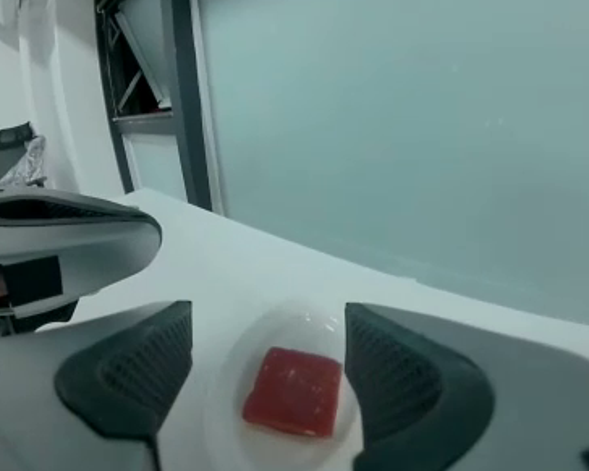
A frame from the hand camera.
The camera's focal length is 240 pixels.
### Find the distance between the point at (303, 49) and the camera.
Approx. 52.8 cm.

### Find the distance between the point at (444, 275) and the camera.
Approx. 64.6 cm.

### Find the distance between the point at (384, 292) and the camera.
Approx. 28.8 cm.

